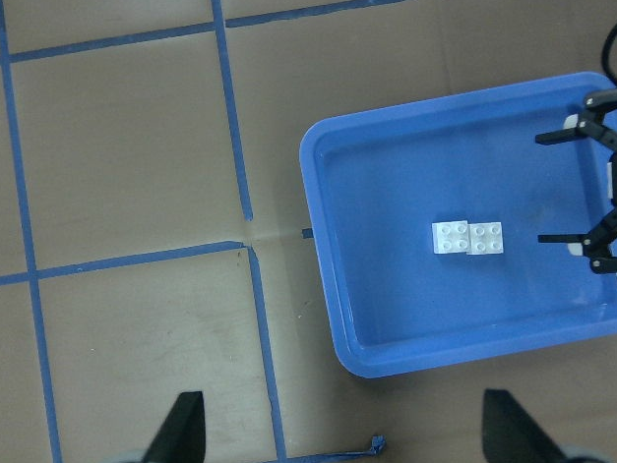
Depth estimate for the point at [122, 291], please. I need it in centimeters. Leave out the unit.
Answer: 49.5
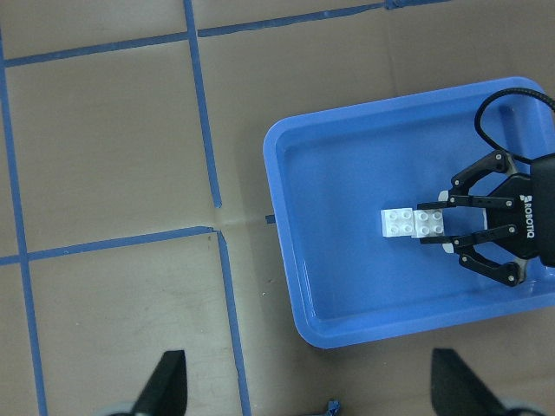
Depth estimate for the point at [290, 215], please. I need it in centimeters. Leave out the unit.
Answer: 47.6
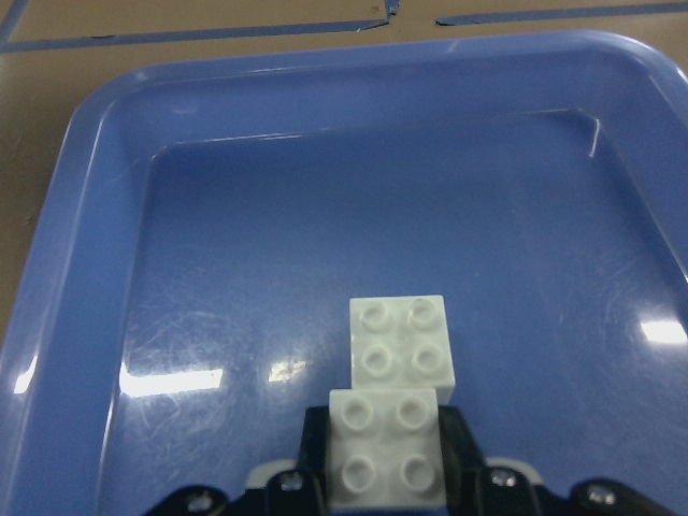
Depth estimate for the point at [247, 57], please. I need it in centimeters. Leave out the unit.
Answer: 22.9
